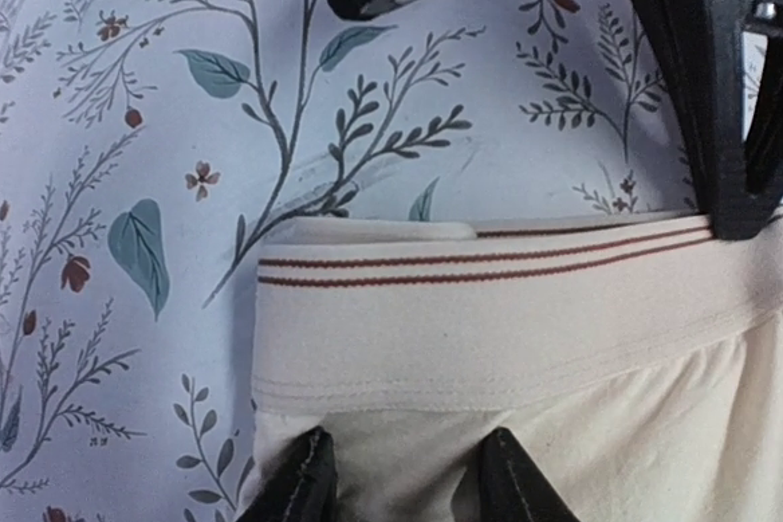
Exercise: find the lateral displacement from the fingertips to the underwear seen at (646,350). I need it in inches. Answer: right: 2.2 inches
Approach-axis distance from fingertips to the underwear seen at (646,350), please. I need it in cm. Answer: around 1.0 centimeters
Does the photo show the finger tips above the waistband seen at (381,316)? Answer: no
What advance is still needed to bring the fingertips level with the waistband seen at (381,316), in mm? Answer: around 13 millimeters
